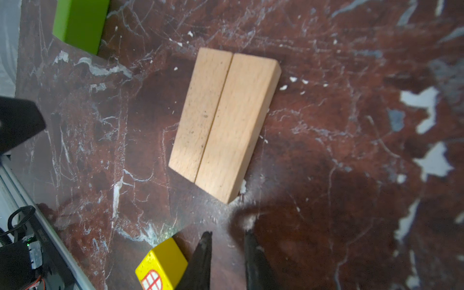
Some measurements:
<question>After a horizontal mirror of the image, is the yellow cube at (160, 270) found to the right or left of the lime-green bar? Return JSON.</question>
<answer>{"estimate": "left"}</answer>
<question>If the camera's far clipping plane were pulled steadily inward, which of the lime-green bar or the yellow cube at (160, 270) would get clipped first? Return JSON.</question>
<answer>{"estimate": "the lime-green bar"}</answer>
<question>If the frame were rotated by one half-turn, where would the yellow cube at (160, 270) sit relative to the lime-green bar, left or right? Return JSON.</question>
<answer>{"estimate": "left"}</answer>
<question>In a camera frame with z pointing forward, is the z-offset from the yellow cube at (160, 270) to the lime-green bar negative or positive? Return JSON.</question>
<answer>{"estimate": "positive"}</answer>
